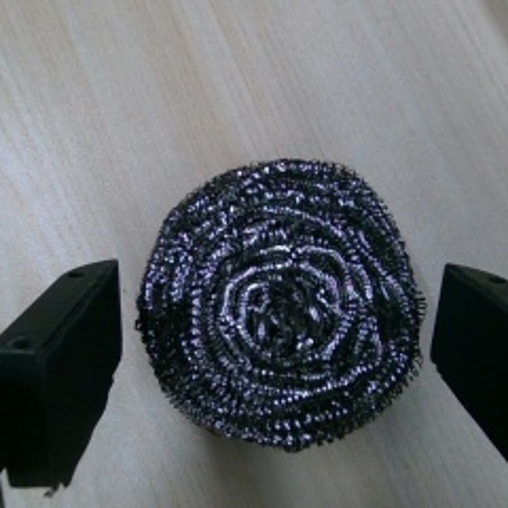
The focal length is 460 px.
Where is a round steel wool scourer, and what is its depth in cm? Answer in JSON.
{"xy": [280, 303], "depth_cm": 8.4}
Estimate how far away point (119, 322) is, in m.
0.096
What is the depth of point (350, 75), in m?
0.128
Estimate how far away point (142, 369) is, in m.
0.123
